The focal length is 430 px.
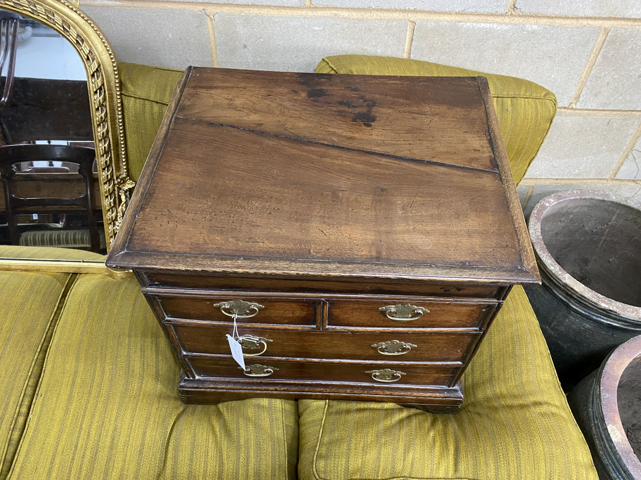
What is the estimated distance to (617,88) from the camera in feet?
4.52

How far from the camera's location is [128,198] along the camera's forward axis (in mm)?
1266

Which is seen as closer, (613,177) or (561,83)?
(561,83)

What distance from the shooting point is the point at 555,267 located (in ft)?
4.02

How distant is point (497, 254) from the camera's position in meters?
0.68

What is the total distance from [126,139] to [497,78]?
1.04 m

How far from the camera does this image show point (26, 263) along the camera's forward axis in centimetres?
122

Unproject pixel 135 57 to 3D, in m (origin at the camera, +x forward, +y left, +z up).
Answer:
(1.30, 0.56, 0.55)

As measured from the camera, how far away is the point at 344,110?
0.92m

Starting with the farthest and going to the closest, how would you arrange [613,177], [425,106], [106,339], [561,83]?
1. [613,177]
2. [561,83]
3. [106,339]
4. [425,106]

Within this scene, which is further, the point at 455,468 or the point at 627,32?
the point at 627,32

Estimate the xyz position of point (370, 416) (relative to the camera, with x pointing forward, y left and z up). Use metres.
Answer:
(1.02, -0.12, -0.42)

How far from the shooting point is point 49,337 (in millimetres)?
1116

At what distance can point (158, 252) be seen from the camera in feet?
2.19

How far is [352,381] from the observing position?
3.31 feet

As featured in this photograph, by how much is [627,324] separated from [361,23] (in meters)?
1.11

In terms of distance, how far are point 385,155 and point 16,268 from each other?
1090mm

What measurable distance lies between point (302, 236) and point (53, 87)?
0.90 meters

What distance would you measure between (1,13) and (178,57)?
43cm

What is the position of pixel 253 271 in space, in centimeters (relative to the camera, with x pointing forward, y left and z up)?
(66, 10, -5)

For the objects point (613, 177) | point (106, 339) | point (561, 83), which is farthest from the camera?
point (613, 177)

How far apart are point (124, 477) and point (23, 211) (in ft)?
2.63

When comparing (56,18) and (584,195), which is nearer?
(56,18)
